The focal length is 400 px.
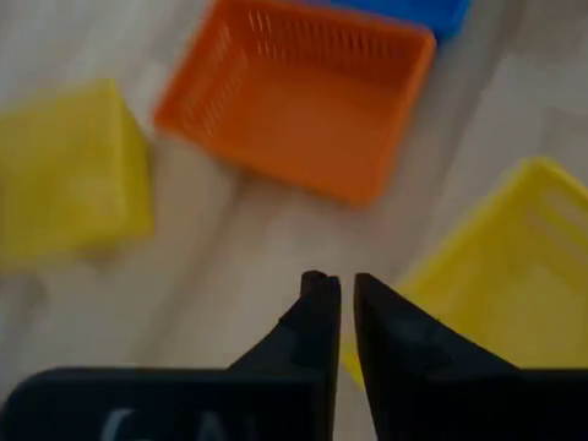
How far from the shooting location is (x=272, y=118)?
311 mm

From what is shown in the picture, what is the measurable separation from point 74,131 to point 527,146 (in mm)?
334

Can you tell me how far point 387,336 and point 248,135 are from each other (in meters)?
0.260

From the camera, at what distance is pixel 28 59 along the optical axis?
378mm

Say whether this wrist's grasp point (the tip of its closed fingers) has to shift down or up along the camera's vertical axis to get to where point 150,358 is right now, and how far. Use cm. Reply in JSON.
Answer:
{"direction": "down", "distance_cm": 7.6}

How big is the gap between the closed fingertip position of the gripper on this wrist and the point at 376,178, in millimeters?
125

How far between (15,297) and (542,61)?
1.432ft

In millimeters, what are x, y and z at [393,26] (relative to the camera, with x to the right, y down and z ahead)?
(61, -118, 239)

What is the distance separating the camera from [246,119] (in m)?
0.315

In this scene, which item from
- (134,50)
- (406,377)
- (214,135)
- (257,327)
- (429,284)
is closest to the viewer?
(406,377)

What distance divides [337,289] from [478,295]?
193 millimetres

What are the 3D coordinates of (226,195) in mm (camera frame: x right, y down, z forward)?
(-51, -19, 303)

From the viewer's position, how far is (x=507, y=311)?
0.243 metres

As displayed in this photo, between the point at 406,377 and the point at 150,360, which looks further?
the point at 150,360

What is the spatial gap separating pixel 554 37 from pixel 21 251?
0.404 metres

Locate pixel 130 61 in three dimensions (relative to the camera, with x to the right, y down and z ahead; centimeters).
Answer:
(-14.3, -13.9, 35.5)

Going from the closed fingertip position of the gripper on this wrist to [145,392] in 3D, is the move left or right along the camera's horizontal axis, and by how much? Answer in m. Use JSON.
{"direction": "left", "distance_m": 0.029}

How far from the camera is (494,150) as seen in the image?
0.273 metres

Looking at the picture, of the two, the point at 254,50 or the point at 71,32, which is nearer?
the point at 254,50

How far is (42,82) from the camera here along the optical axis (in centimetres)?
36.7

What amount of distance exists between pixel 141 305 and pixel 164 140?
0.131 metres

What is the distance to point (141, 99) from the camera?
34.2cm

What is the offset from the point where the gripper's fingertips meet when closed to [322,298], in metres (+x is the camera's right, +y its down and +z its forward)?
(-0.010, -0.004, -0.023)

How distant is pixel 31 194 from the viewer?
334mm

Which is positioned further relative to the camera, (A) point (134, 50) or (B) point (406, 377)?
(A) point (134, 50)

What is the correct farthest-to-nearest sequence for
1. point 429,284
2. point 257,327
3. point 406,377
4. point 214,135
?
point 214,135, point 257,327, point 429,284, point 406,377

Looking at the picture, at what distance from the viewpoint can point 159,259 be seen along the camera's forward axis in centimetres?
29.9
